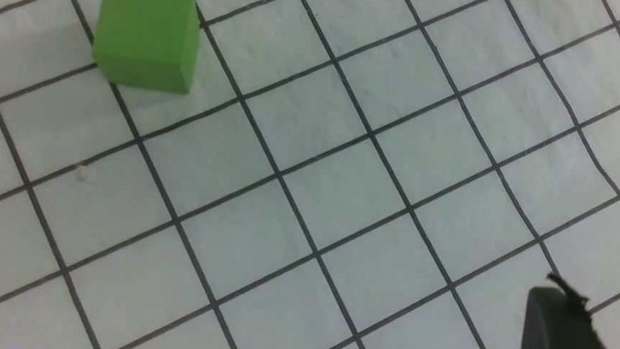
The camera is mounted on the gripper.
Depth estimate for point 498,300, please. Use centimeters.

Roughly 29.8 cm.

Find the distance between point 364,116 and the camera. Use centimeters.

Roughly 31.3 cm.

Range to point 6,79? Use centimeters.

Roughly 29.5 cm.

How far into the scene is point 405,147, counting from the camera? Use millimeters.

Roughly 312 mm.

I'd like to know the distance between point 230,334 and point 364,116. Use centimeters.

Roughly 11.7 cm.

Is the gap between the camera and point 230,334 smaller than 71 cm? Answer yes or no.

Yes.

